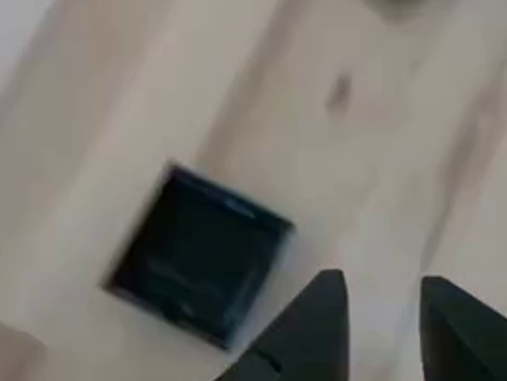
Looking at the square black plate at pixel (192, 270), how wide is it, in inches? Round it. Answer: approximately 2 in
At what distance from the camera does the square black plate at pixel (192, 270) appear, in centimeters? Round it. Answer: approximately 26 cm
